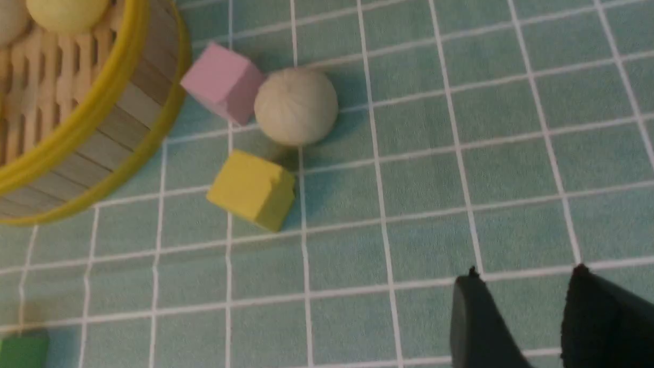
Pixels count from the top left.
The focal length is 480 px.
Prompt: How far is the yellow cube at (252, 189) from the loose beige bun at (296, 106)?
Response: 5.5 cm

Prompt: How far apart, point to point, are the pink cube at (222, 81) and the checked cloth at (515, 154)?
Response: 18.3 cm

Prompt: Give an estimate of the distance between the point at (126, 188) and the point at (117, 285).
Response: 6.7 cm

